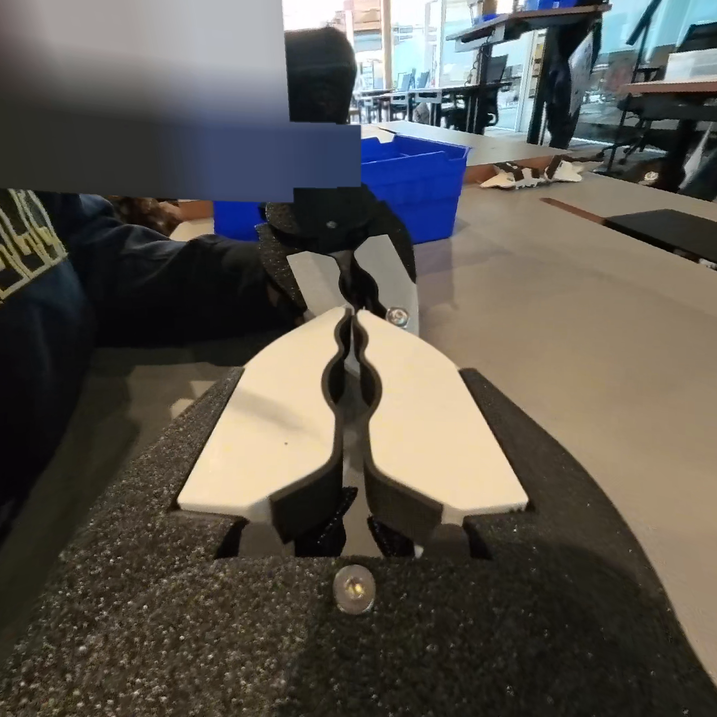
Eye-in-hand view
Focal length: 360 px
Q: Tell me by how much point [314, 306] is farther from the camera than point [543, 545]. In millimeters, please. Number only.
A: 134
Q: Which is farther out, point [123, 418] or point [123, 364]?
A: point [123, 364]
Q: Checking: how far is point [432, 207] from my camera right now in millimeters? Number only.
A: 420
Q: In this photo, does point [178, 513] lie less than 90mm from the point the shot was taken from? Write 1 for yes and 0 for no.
A: 1
Q: please estimate depth for point [709, 480]
In millimeters, please. Number only.
A: 179
